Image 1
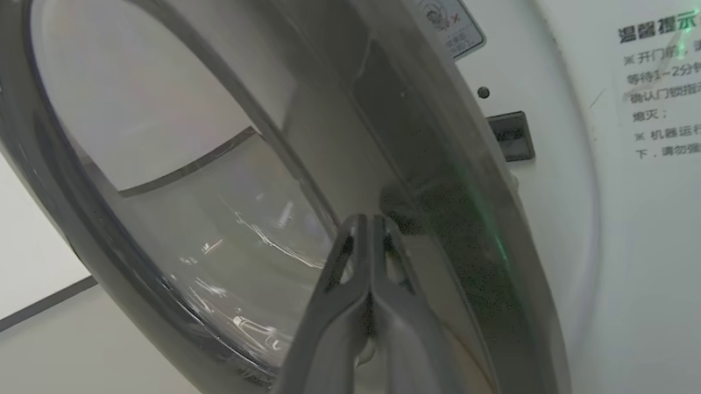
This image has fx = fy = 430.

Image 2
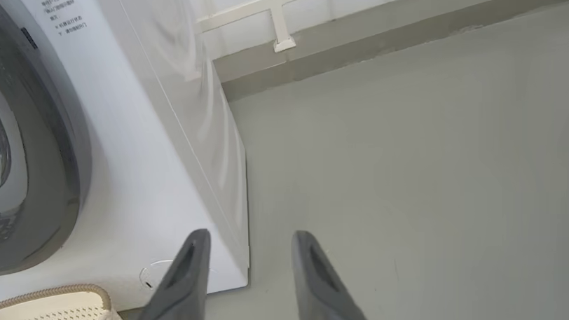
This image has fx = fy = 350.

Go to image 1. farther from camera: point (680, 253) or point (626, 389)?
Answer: That's point (626, 389).
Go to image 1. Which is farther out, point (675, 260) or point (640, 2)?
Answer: It's point (675, 260).
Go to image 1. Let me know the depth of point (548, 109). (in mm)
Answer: Looks like 150 mm.
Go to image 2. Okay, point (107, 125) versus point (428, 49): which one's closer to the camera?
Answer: It looks like point (107, 125) is nearer.
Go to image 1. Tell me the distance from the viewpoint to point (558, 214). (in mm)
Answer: 172 mm.
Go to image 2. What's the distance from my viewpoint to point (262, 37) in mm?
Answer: Somewhere near 1092 mm.
